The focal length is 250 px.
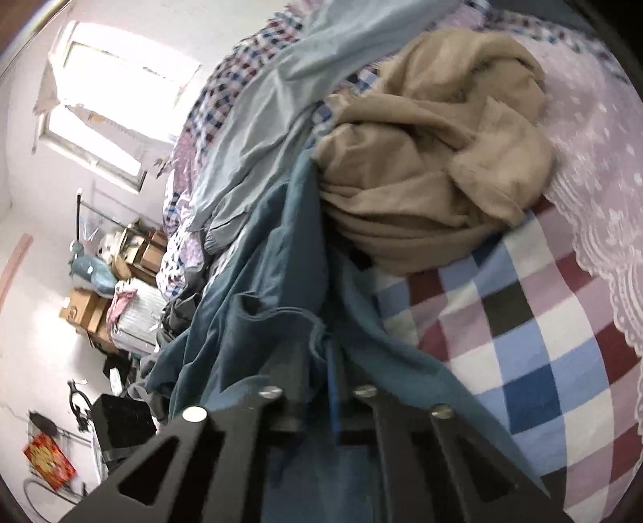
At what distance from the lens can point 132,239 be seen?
133.5 cm

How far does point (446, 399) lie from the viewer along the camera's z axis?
0.093 m

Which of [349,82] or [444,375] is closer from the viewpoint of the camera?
[444,375]

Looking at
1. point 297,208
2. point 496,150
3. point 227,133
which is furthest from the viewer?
point 227,133

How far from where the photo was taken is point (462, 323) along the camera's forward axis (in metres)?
0.113

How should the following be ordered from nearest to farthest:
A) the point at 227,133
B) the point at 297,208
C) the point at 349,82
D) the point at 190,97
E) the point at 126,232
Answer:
the point at 297,208 → the point at 349,82 → the point at 227,133 → the point at 190,97 → the point at 126,232

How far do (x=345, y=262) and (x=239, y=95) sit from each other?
0.668 metres

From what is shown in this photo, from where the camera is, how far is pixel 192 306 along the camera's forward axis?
52.6cm

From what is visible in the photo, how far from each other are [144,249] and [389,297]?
1.722 metres

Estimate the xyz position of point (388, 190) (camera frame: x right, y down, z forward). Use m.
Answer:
(0.043, -0.054, 0.138)

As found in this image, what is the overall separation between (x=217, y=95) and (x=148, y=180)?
3.269 ft

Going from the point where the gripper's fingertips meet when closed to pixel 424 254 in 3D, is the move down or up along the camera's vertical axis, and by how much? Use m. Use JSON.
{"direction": "up", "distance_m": 0.052}

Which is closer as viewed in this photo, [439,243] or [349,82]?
[439,243]

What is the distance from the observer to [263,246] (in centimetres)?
33.9

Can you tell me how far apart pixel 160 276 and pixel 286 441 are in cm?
103.1

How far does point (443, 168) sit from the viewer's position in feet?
0.405

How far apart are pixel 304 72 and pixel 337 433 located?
579 millimetres

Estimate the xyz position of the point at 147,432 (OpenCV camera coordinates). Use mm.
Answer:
(-198, 178, 196)

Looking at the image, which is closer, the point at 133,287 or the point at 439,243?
the point at 439,243

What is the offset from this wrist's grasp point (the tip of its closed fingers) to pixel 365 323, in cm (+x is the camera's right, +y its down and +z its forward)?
(2.6, -1.3, 0.4)

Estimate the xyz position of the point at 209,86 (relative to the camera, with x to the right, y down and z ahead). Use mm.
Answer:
(-359, -647, 581)

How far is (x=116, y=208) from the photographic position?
1.303m

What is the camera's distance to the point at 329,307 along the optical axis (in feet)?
0.499

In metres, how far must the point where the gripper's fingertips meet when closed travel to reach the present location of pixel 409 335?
0.056

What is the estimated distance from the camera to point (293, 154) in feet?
1.446

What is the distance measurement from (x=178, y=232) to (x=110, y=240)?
1.197 m

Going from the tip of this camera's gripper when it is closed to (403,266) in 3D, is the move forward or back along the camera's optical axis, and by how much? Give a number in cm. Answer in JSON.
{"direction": "forward", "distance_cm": 2.7}
